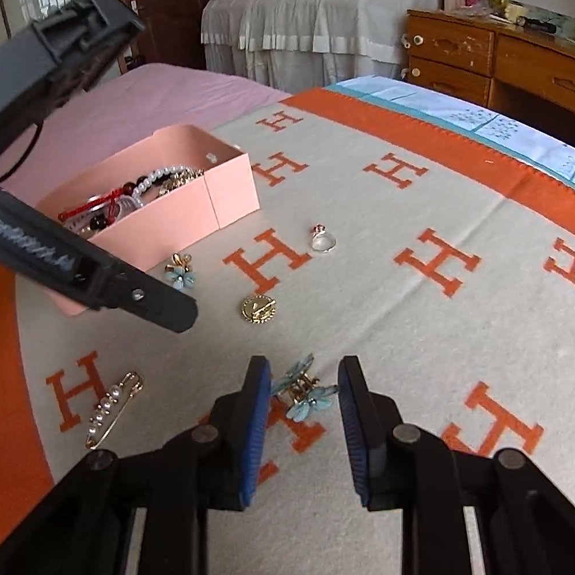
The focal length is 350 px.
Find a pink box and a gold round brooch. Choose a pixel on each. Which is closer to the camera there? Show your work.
Pink box: pixel (221, 201), depth ≈ 24.5 cm
Gold round brooch: pixel (259, 308), depth ≈ 19.9 cm
Depths: 19.9 < 24.5
Closer: gold round brooch
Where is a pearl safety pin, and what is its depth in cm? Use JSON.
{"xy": [112, 408], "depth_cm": 16.3}
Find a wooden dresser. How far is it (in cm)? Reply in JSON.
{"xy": [561, 80], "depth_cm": 66.3}
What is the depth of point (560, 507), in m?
0.045
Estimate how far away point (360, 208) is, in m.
0.260
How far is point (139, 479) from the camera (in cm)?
6.4
